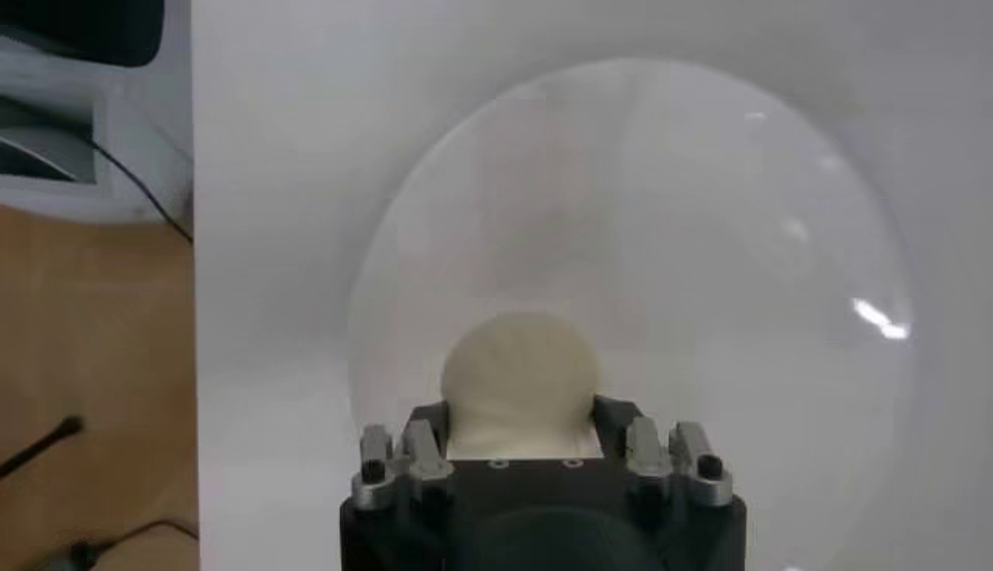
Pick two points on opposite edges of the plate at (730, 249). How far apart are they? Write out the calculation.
True size ≈ 30.4 cm
Opposite edges: (395, 200), (906, 383)
Size in pixels = sqrt((906 - 395)^2 + (383 - 200)^2) = 543 px
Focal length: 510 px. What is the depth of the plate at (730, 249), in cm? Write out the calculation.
Depth = focal length * true size / size in pixels = 510 * 30.4 / 543 = 28.6 cm
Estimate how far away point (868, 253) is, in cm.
28.2
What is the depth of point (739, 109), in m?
0.27
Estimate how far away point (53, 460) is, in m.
0.99
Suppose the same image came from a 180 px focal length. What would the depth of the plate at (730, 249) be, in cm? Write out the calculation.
Depth = focal length * true size / size in pixels = 180 * 30.4 / 543 = 10.1 cm
